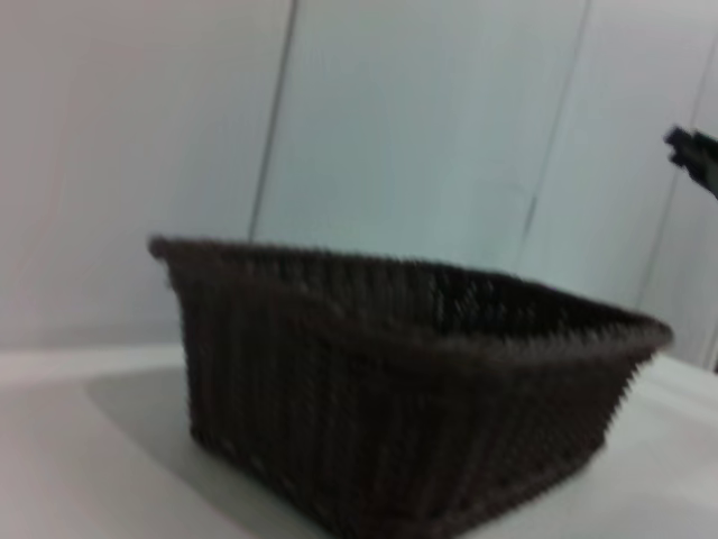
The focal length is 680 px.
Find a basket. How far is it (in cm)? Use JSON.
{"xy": [407, 399], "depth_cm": 24.2}
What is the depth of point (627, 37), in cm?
69.8
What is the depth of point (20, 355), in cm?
37.6
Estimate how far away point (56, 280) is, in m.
0.38
